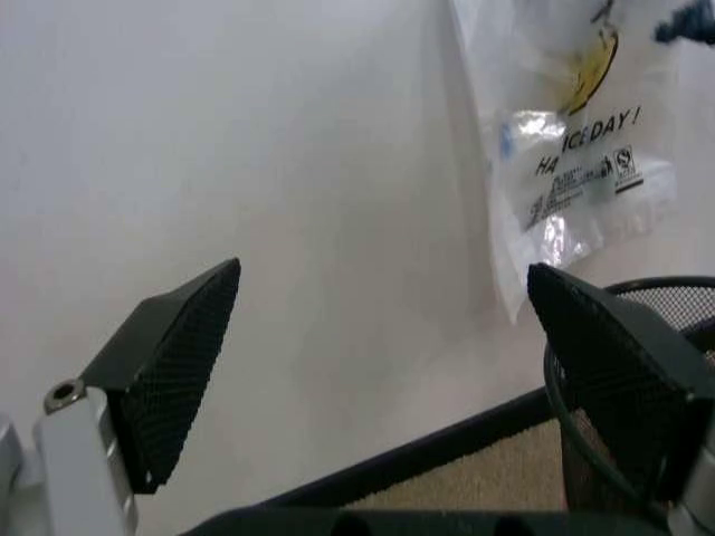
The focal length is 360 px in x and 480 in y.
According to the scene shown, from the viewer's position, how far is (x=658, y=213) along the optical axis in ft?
1.519

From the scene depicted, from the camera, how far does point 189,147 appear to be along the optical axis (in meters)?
0.415

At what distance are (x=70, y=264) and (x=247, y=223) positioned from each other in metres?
0.209

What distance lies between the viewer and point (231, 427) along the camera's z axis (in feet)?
1.709

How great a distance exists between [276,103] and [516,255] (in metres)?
0.311

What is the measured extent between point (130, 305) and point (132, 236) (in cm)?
6.8

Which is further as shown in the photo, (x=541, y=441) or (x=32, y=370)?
(x=541, y=441)

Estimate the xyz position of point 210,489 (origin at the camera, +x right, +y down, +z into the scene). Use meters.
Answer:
(-0.217, 0.246, 0.543)

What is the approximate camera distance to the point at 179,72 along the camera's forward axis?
0.393 meters

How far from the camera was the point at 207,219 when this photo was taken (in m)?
0.440

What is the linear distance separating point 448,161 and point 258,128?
0.782 feet

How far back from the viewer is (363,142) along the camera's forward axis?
0.447 m

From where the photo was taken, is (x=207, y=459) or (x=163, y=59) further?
(x=207, y=459)

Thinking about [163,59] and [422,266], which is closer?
[163,59]

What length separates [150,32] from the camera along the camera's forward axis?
379 mm

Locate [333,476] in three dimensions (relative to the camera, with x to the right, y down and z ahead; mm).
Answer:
(-35, 241, 570)

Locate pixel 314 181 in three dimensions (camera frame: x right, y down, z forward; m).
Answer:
(-0.051, -0.083, 0.449)

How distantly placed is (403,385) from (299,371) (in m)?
0.157

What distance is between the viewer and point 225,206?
439 mm

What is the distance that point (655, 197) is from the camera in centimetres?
45.9

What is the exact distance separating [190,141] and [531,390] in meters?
0.566
